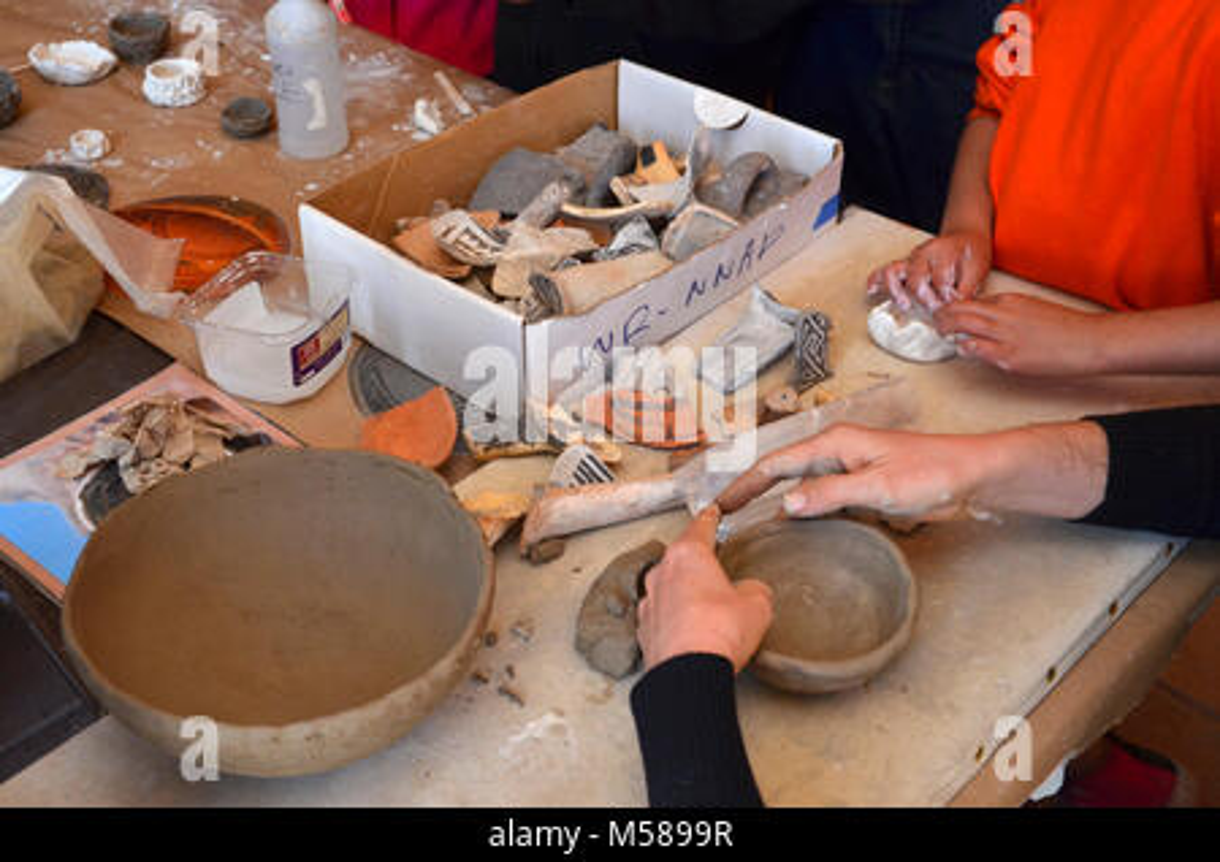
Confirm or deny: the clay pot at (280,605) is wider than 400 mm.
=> nope
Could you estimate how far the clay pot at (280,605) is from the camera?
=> From where the picture was taken, the clay pot at (280,605) is about 1022 mm away.
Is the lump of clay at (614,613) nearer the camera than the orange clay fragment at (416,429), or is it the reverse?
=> For the lump of clay at (614,613) versus the orange clay fragment at (416,429), closer to the camera is the lump of clay.
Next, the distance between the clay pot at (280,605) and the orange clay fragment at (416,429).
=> The Euclidean distance from the clay pot at (280,605) to the orange clay fragment at (416,429) measures 231 mm.
